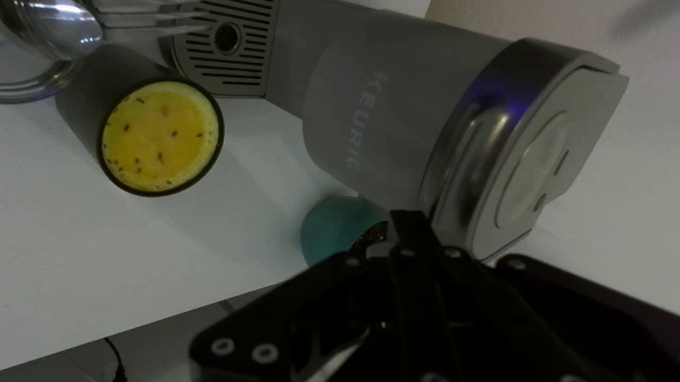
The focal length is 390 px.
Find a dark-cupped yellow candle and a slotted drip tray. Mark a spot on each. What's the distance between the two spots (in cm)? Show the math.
Dark-cupped yellow candle: pixel (159, 138), depth ≈ 28.0 cm
Slotted drip tray: pixel (238, 69), depth ≈ 37.7 cm
Difference across the image ≈ 8.6 cm
Depth difference = 37.7 - 28.0 = 9.7 cm
Distance = sqrt(difference across the image^2 + depth difference^2) = sqrt(8.6^2 + 9.7^2) = 13.0 cm
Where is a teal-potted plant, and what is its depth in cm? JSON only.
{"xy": [329, 228], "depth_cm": 57.0}
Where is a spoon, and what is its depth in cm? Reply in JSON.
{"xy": [60, 26], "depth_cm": 17.0}
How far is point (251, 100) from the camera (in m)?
0.43
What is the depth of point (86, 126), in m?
0.26
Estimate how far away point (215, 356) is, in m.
0.08
